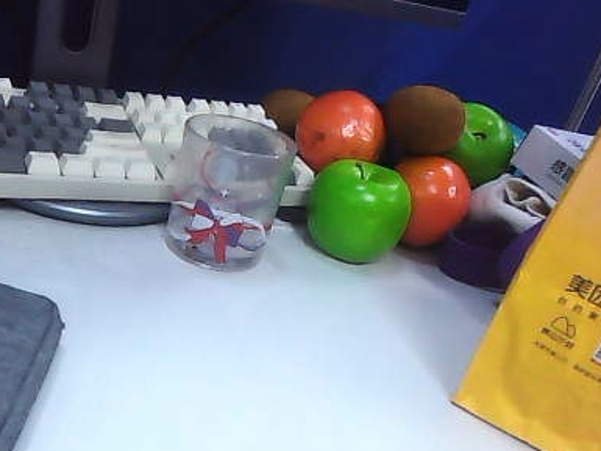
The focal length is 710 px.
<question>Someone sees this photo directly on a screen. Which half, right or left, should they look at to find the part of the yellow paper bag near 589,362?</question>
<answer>right</answer>
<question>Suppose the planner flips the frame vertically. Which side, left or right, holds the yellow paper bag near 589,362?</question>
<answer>right</answer>
